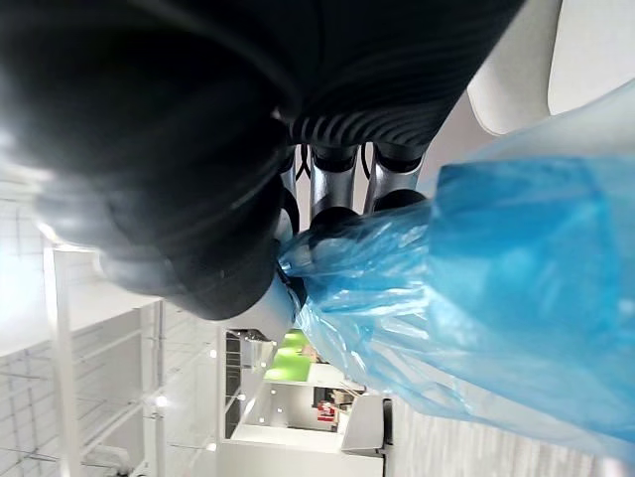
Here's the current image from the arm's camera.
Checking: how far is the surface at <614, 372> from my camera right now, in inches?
Around 2.4 in.
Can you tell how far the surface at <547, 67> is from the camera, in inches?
26.3 in or so.
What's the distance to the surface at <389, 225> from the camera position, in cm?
8.7 cm or so.
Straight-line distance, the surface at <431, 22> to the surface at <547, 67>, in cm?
The distance is about 89.6 cm.
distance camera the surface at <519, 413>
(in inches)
Roughly 3.1 in.
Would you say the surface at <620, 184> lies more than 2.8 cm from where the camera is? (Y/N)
Y
